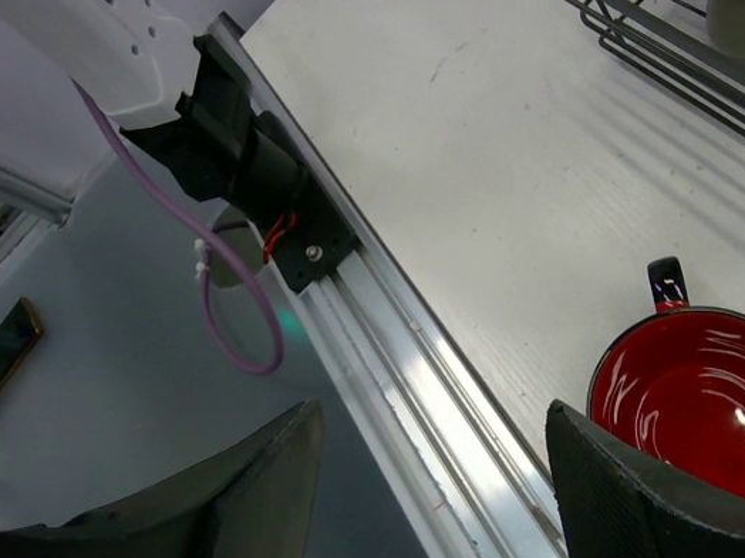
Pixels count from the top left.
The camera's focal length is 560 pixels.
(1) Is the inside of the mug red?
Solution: Yes, it's red.
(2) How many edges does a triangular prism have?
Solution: A triangular prism has nine edges.
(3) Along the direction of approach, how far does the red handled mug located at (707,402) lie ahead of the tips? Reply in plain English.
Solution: 2.9 in along the approach axis.
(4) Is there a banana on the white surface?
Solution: No, there is no banana on the white surface.
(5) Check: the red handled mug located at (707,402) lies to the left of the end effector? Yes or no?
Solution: no
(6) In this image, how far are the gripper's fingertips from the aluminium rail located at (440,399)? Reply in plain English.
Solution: 8.7 in from the fingertips.
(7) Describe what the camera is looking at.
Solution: The view shows a white tabletop edged by a silver metal rail, with a red mug on it and part of a black wire rack near the top corner. A white and black robot arm part is mounted on the rail, with a purple cable looping down from it. Dark gripper fingers reach in from the bottom of the picture.
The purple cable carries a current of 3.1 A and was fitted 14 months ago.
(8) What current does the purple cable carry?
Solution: The purple cable carries a current of 3.1 A.
